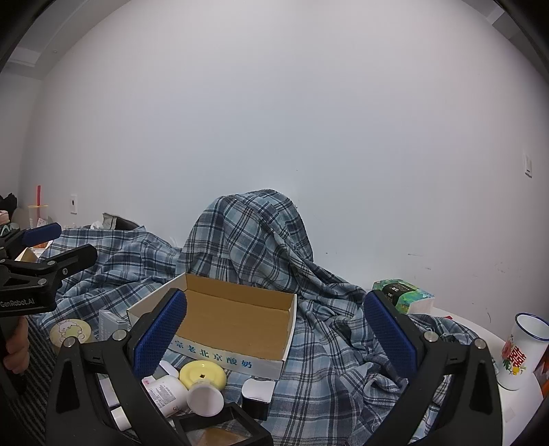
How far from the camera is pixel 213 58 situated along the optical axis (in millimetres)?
503

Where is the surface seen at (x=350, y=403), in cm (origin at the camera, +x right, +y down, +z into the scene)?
(8.2, 18.6, 15.6)

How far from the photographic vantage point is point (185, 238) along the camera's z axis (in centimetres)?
59.2

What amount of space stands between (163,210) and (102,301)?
381 mm

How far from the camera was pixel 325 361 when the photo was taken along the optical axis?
23.7 cm

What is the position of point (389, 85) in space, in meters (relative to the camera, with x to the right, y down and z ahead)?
(0.337, -0.417, 0.439)

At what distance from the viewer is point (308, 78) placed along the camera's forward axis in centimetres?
47.7

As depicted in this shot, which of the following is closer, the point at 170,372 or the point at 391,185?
the point at 170,372

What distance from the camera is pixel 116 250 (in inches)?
16.96

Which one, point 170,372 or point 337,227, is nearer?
point 170,372

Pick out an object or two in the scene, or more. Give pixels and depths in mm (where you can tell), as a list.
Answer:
- tissue pack (403, 295): 372 mm
- small black-and-white box (257, 395): 155 mm
- white bottle (178, 395): 141 mm
- enamel mug (522, 350)

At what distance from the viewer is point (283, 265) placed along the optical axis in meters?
0.420

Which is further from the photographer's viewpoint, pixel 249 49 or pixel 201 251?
pixel 249 49

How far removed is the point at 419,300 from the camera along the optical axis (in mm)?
344

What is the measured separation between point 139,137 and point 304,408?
828 millimetres

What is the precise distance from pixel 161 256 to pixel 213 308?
0.190 meters

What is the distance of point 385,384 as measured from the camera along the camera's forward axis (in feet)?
0.548

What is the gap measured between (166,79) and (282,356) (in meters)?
0.851
